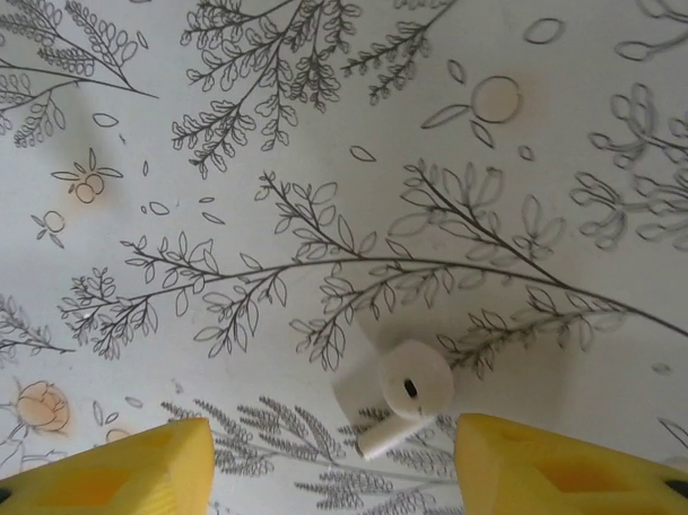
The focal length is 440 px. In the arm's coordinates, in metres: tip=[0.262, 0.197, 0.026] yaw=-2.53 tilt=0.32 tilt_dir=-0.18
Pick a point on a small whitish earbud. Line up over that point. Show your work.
Small whitish earbud: pixel (415, 375)
Going straight down, the gripper lands at: (348, 403)
Offset right in the picture ≈ 0.016 m
Offset up in the picture ≈ 0.009 m
Picture right, in the arm's axes = (cos(yaw), sin(yaw)) = (cos(-2.53), sin(-2.53)) = (-0.819, -0.574)
Picture up, in the arm's axes = (-sin(yaw), cos(yaw)) = (0.574, -0.819)
Move = offset right · picture right + offset up · picture up = 0.016 · (-0.819, -0.574) + 0.009 · (0.574, -0.819) = (-0.008, -0.017) m
Goal = tip + move = (0.262, 0.197) + (-0.008, -0.017) = (0.254, 0.180) m
Distance to move = √((-0.008)² + (-0.017)²) = 0.019 m
Lined up before moving (within 0.02 m)? 0.019 < 0.02, so yes
